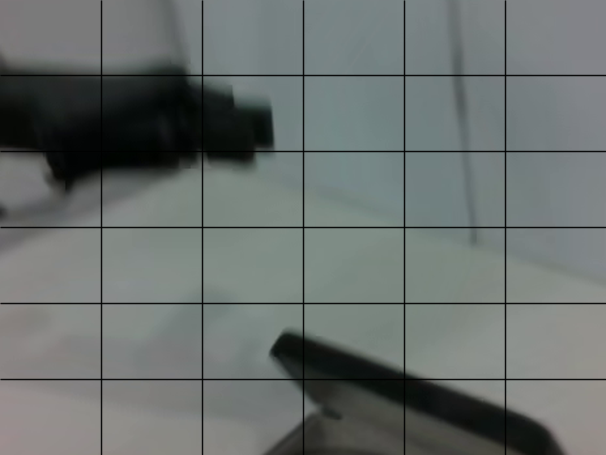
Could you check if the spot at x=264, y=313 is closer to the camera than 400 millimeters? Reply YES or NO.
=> NO
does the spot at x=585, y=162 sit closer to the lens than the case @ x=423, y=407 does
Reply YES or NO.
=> NO
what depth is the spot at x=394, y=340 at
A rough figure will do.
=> about 537 millimeters
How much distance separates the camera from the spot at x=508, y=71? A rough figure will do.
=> about 535 millimeters
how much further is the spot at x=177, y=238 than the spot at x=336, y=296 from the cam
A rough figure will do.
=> about 148 millimeters
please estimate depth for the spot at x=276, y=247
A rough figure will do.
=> about 692 millimeters
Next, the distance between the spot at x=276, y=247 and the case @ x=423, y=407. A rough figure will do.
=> about 338 millimeters
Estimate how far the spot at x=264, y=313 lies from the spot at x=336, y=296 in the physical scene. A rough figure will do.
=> about 56 millimeters
